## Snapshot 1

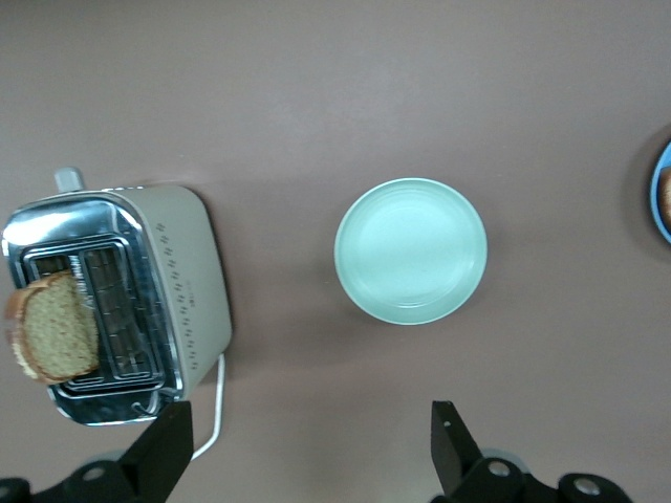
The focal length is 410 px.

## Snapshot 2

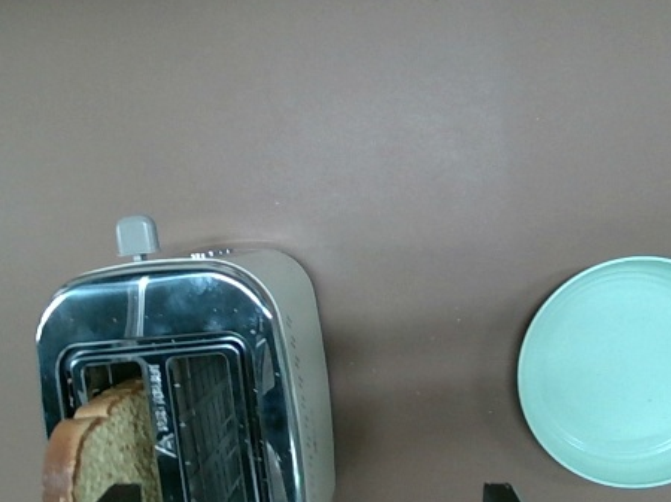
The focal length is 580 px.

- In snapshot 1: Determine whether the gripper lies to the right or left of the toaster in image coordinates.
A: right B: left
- A
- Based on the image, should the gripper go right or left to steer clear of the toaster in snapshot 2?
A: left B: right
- B
